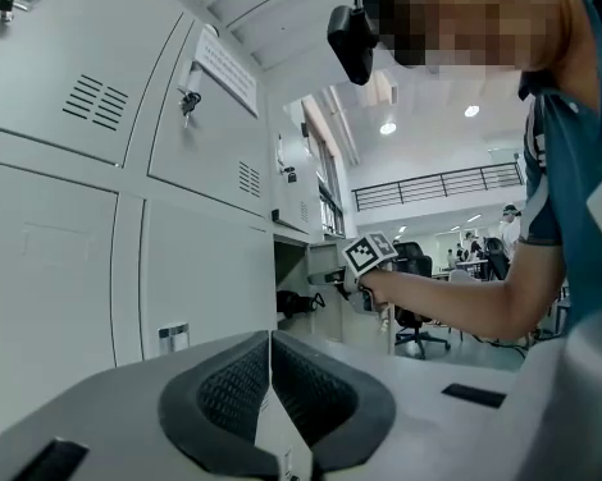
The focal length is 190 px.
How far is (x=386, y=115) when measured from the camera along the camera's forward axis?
528.5cm

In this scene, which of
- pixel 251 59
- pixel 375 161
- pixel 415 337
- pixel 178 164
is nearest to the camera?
pixel 178 164

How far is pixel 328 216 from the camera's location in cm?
466.9

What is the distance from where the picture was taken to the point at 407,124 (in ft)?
19.32

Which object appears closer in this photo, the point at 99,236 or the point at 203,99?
the point at 99,236

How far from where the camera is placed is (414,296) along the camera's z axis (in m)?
0.37

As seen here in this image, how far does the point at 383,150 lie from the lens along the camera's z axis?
6438mm

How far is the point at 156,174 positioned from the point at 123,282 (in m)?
0.14

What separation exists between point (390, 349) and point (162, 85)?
82.6cm

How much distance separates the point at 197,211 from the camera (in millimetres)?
256

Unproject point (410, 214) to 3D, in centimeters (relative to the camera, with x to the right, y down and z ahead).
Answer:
(382.3, -89.3, 642.7)

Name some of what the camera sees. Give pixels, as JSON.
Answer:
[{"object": "closed locker doors", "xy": [12, 233]}]

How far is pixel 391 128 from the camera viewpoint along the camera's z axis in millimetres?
5767

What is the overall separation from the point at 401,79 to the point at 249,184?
6083 millimetres

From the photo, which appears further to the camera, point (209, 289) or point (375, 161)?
point (375, 161)

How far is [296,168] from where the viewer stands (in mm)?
646

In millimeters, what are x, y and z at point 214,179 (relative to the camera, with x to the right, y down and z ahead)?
(-142, -103, 294)

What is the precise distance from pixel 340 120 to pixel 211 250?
6.11 m
